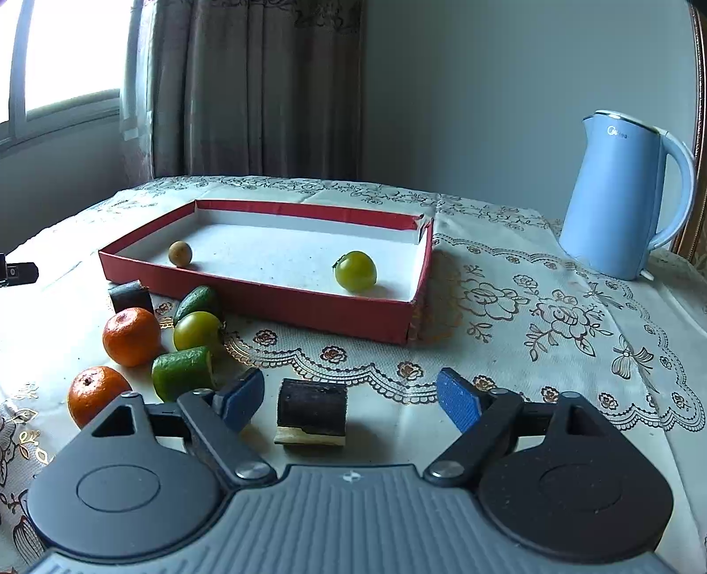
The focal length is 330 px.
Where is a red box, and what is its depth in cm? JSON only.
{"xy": [282, 305], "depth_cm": 23.1}
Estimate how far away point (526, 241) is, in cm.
42.8
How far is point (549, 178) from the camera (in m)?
0.885
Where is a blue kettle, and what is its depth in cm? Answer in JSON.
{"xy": [622, 194], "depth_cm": 31.8}
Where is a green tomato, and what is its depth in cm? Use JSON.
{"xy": [355, 271], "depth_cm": 27.3}
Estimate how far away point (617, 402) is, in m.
0.178
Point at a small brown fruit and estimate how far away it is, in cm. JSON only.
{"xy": [180, 254], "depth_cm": 30.1}
